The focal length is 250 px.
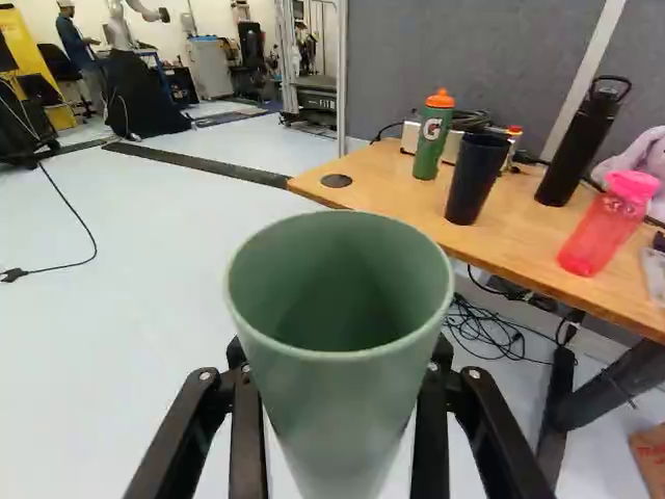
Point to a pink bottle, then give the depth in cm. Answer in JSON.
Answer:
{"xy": [608, 222], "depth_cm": 36.6}

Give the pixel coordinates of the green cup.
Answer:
(338, 399)

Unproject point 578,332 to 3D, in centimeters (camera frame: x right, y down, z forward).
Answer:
(97.6, 30.1, 100.2)

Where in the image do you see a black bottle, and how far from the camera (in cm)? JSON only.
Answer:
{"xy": [582, 140], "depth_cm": 50.7}

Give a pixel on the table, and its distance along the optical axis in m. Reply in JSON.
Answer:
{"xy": [390, 191], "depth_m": 0.659}

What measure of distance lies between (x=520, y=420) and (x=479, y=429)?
3.364ft

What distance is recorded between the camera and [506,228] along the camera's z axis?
53.0 cm

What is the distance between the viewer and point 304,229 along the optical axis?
0.109 meters

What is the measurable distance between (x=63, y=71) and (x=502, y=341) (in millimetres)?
6303

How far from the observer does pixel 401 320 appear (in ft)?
0.389

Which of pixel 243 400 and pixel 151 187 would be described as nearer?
pixel 243 400

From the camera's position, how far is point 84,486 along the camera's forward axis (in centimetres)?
67.9

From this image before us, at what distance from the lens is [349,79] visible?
1.085 metres

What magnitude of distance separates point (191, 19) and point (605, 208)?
6880 millimetres

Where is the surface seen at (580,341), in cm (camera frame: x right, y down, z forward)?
(98.7, 34.1, 100.3)

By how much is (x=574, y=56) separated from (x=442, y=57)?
1.222 feet

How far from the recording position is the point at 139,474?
7.9cm

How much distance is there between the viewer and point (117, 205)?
194.7 cm

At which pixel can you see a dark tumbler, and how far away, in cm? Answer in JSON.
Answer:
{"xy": [477, 177], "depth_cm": 46.4}

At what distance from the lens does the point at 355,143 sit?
123.0 centimetres

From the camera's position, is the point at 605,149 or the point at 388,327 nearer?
the point at 388,327

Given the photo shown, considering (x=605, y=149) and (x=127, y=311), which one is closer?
(x=605, y=149)
